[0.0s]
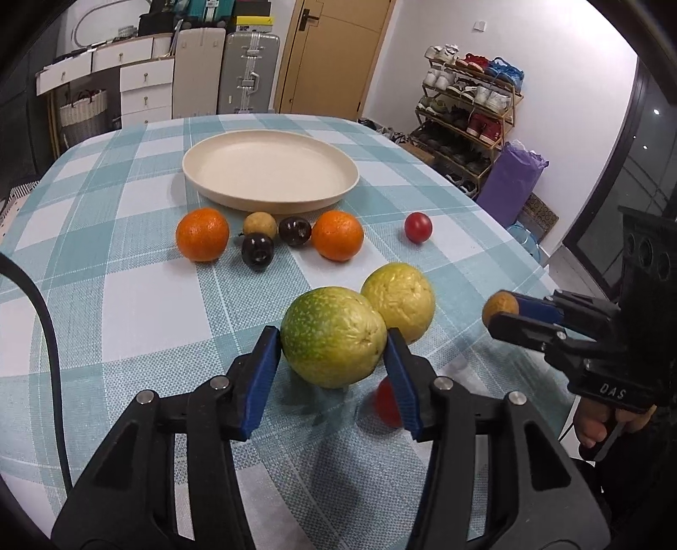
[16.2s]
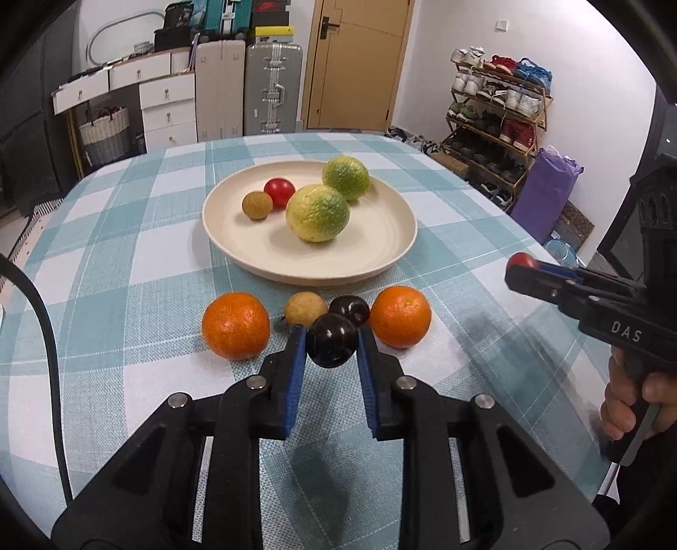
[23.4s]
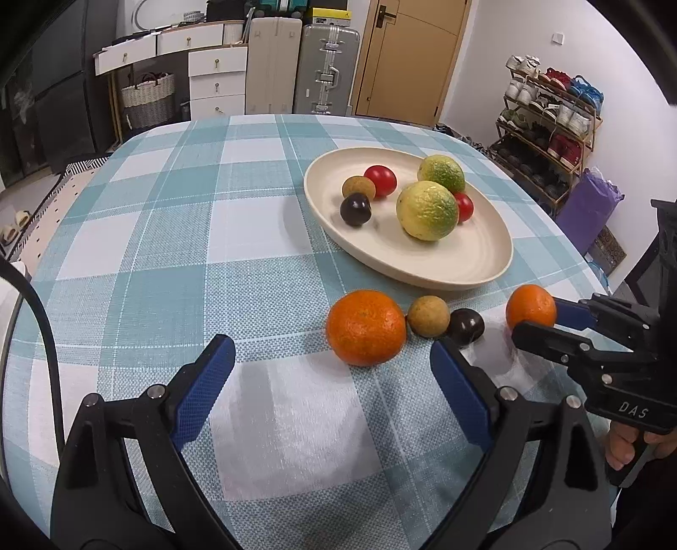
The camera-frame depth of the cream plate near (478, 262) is 23.2 centimetres.
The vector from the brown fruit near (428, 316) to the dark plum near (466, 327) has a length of 3.4 centimetres.
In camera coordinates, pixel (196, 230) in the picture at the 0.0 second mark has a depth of 17.7 centimetres.
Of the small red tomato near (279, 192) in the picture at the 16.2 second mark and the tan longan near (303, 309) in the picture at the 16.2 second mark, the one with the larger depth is the small red tomato.
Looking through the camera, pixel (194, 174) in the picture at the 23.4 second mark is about 27.6 centimetres away.
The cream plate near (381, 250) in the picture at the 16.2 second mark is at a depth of 26.3 centimetres.
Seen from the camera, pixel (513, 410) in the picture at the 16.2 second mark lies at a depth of 14.8 centimetres.
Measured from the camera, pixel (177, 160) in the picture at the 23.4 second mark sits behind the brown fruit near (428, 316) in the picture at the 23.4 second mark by 13.8 centimetres.
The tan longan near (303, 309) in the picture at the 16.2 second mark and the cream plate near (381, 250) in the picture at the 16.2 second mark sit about 12.1 centimetres from each other.
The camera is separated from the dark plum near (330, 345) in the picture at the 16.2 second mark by 11.5 centimetres.
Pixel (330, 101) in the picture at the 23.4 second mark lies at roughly 155.4 centimetres from the camera.
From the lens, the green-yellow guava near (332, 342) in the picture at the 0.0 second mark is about 10.6 centimetres away.
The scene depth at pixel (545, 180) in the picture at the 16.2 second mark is 112.4 centimetres.
